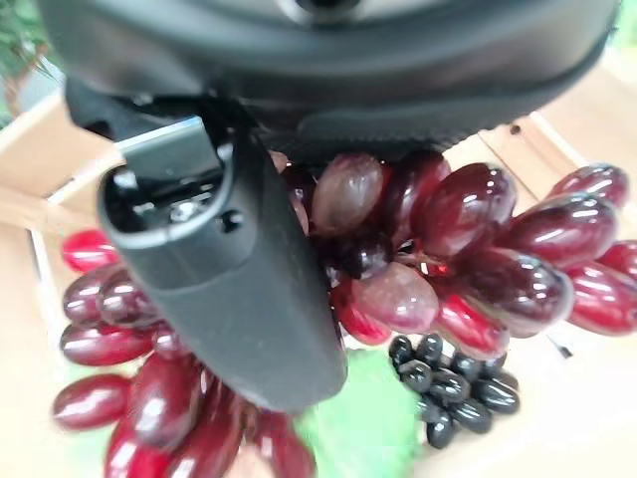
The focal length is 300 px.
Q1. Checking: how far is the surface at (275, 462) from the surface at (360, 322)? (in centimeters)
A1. 7.4 centimeters

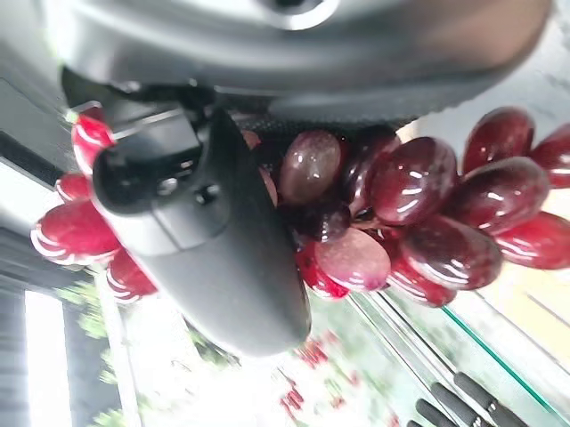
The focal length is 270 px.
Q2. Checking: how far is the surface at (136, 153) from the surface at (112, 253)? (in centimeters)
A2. 6.3 centimeters

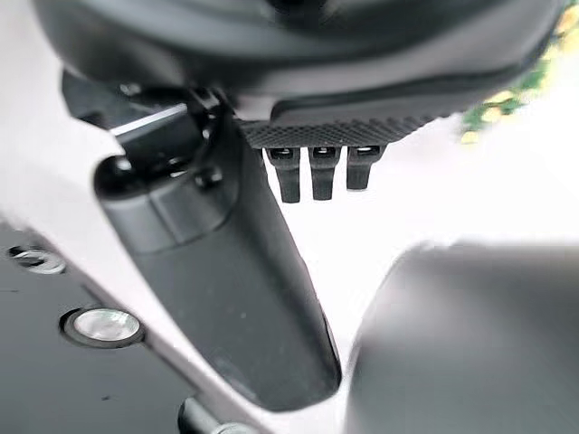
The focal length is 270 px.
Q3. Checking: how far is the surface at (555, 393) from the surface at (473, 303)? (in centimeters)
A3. 2.8 centimeters

